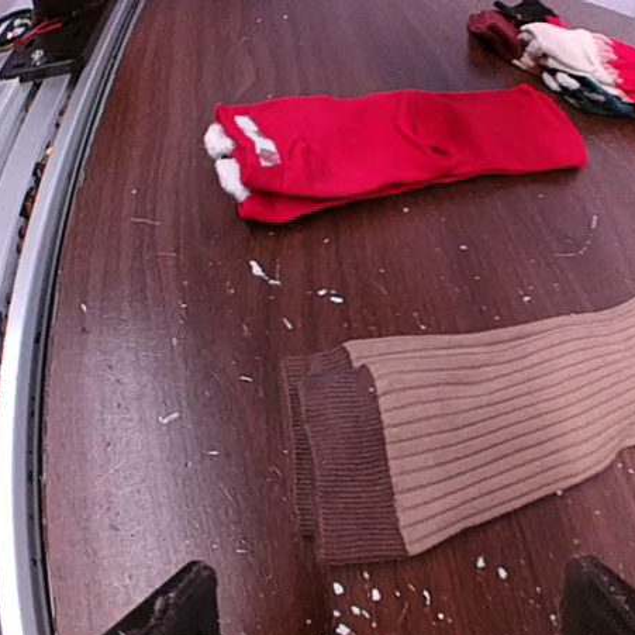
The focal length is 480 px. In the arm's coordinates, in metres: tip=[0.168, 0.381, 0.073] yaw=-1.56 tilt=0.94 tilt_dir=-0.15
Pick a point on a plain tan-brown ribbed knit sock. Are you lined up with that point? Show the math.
Plain tan-brown ribbed knit sock: pixel (424, 437)
Where the gripper would land if lowered straight down: (353, 588)
Error right in the image ~ 0.027 m
Error up in the image ~ 0.056 m
Image right, in the arm's axes = (cos(yaw), sin(yaw)) = (cos(-1.56), sin(-1.56)) = (0.011, -1.000)
Image up, in the arm's axes = (-sin(yaw), cos(yaw)) = (1.000, 0.011)
Move = error right * image right + error up * image up = 0.027 * (0.011, -1.000) + 0.056 * (1.000, 0.011) = (0.056, -0.026) m
New position = tip + move = (0.168, 0.381) + (0.056, -0.026) = (0.224, 0.355) m
Length of the move = sqrt(0.056**2 + (-0.026)**2) = 0.062 m
Lined up (within 0.02 m)? 0.062 >= 0.02, so no
